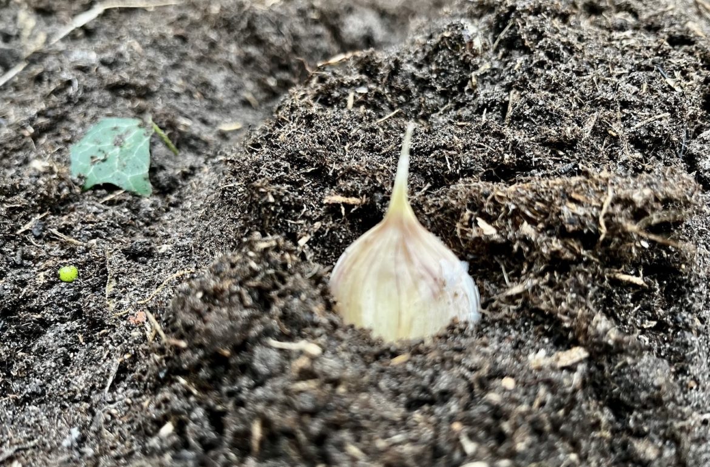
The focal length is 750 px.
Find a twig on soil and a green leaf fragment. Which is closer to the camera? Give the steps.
Twig on soil: pixel (108, 283), depth ≈ 18.6 cm
Green leaf fragment: pixel (115, 155), depth ≈ 21.7 cm
Comparison: 18.6 < 21.7
Closer: twig on soil
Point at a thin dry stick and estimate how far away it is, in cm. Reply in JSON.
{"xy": [165, 284], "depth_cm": 18.0}
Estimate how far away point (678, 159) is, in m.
0.184
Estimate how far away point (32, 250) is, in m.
0.192
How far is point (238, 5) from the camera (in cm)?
26.9
